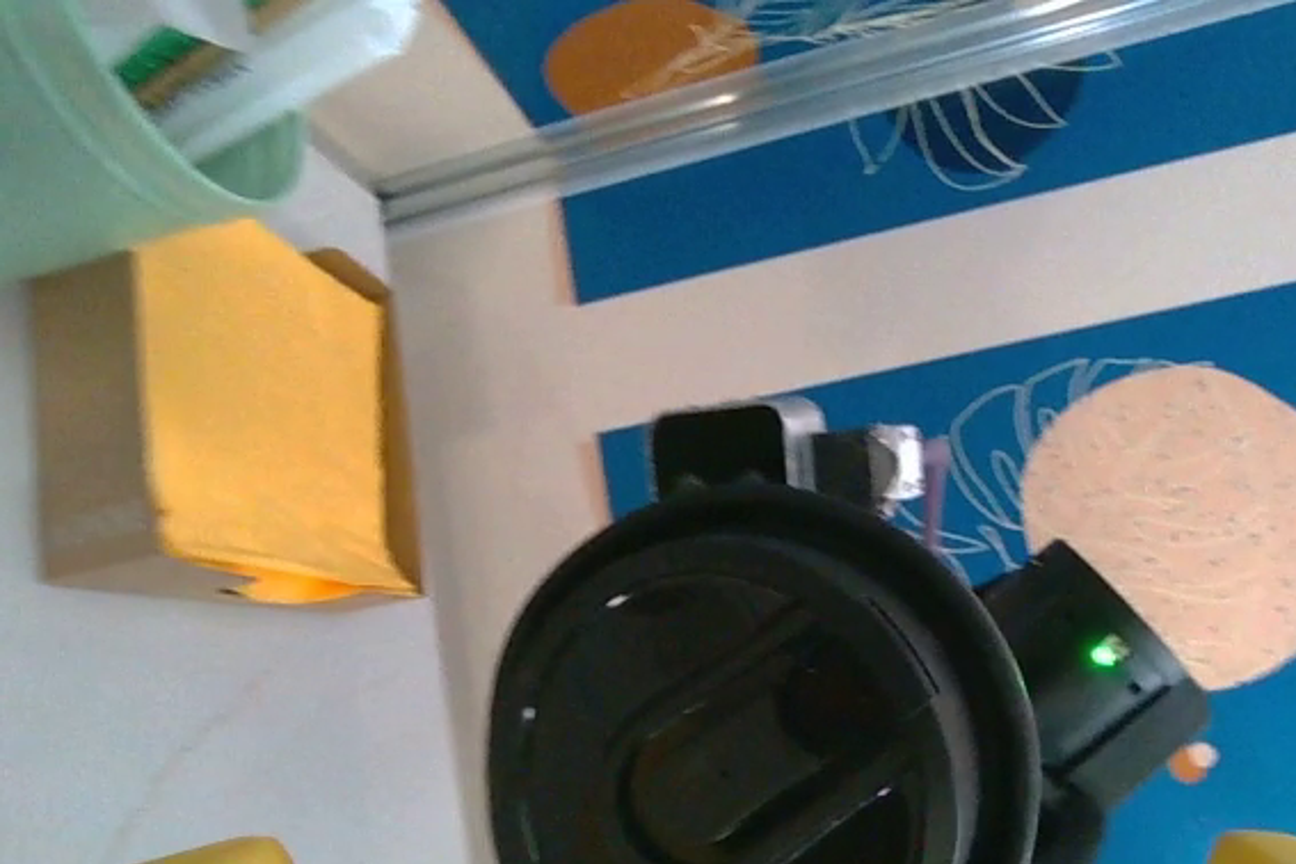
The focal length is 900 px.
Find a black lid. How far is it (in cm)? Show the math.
Position in the image: (744, 787)
Edge pixels: (490, 773), (1034, 773)
Size in pixels = 1034 - 490 = 544 px
Real size ≈ 8.1 cm
Depth = focal length · real size / size in pixels = 900 · 8.1 / 544 = 13.4 cm
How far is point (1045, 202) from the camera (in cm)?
69.6
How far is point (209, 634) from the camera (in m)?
0.45
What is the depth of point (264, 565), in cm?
42.4
